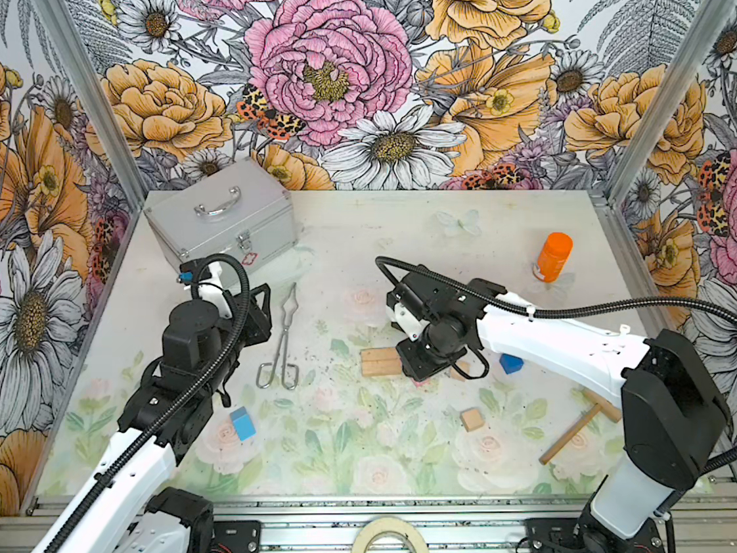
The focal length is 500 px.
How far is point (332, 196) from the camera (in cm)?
123.5
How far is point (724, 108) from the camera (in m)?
0.918
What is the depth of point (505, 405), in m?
0.903
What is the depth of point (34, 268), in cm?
86.0
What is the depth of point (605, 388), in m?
0.504
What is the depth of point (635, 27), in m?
0.959
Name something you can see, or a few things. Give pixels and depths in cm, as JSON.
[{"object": "orange plastic bottle", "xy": [558, 246], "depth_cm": 101.5}, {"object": "aluminium frame rail", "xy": [255, 540], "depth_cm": 75.2}, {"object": "metal tongs", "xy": [290, 370], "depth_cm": 93.2}, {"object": "masking tape roll", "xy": [398, 524], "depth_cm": 74.8}, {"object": "thin wood stick", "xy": [567, 435], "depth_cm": 85.9}]
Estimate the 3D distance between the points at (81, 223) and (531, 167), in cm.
102.1
